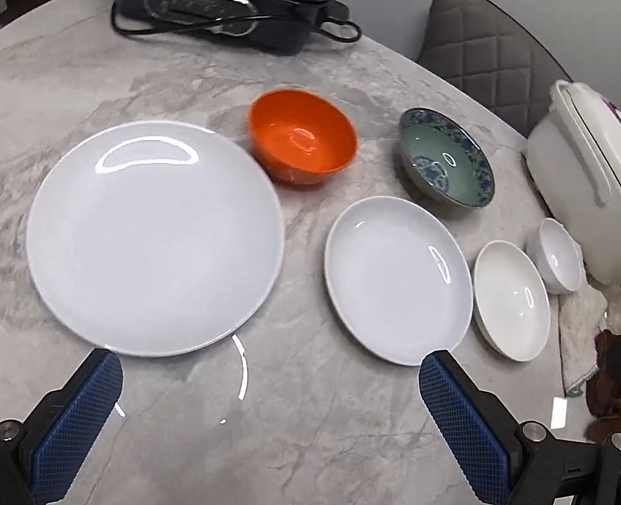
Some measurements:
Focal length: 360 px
### Determine whether the spot at (x=33, y=340) is located at a distance greater than 20 inches from the camera. Answer in JSON.
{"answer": false}

### Determine whether the spot at (x=550, y=406) is located at a distance greater than 37 inches from the camera. Answer in JSON.
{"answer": false}

### Determine whether the spot at (x=540, y=491) is located at a distance greater than 0.95 inches from the camera. Answer in JSON.
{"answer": true}

### Determine whether the spot at (x=301, y=192) is located at a distance greater than 30 inches from the camera. Answer in JSON.
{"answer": false}

### Determine whether the spot at (x=386, y=169) is located at a distance greater than 8 inches from the camera. Answer in JSON.
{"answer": true}

### Determine whether the spot at (x=385, y=468) is located at a distance greater than 19 inches from the camera. Answer in JSON.
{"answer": false}

